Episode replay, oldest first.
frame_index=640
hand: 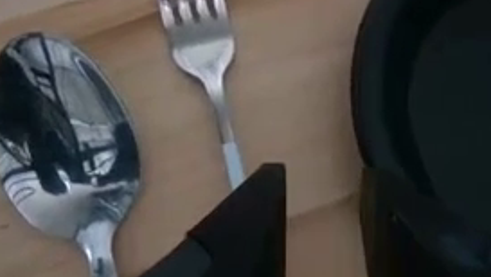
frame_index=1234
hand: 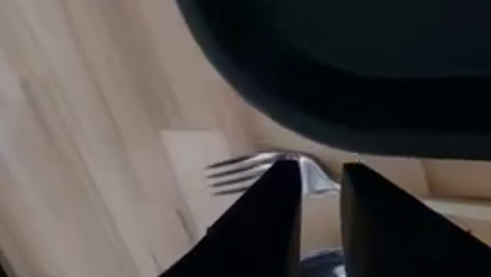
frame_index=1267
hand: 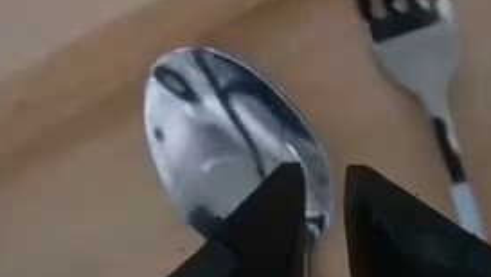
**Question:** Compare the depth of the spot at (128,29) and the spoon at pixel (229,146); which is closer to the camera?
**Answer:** The spoon at pixel (229,146)

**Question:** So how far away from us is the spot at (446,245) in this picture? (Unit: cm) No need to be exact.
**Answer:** ~7cm

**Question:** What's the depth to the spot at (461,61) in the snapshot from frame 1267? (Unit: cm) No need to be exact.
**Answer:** ~14cm

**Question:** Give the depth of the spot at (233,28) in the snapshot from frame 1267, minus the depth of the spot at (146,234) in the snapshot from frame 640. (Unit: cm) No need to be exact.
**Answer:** -3cm

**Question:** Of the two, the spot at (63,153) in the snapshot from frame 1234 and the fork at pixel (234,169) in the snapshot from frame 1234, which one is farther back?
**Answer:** The spot at (63,153) in the snapshot from frame 1234

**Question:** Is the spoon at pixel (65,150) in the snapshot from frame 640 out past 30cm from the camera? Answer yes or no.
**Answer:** No

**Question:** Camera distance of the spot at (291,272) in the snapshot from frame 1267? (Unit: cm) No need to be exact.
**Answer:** ~7cm

